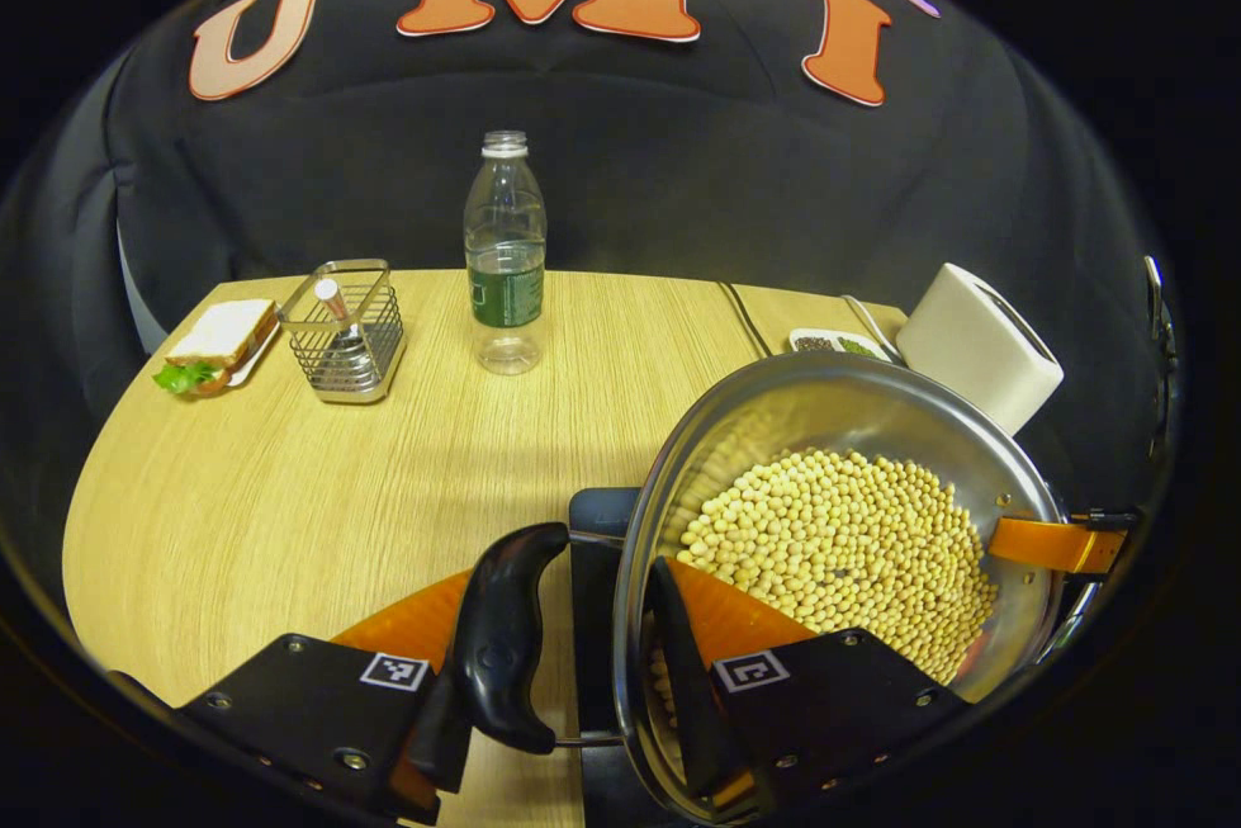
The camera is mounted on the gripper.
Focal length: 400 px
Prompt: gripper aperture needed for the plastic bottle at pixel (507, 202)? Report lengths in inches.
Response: approximately 2.1 in

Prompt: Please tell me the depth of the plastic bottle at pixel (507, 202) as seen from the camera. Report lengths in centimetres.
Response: approximately 22.8 cm

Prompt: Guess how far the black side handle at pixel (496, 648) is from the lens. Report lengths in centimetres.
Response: approximately 7.7 cm

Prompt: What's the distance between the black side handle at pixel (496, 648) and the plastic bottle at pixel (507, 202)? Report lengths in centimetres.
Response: approximately 25.0 cm

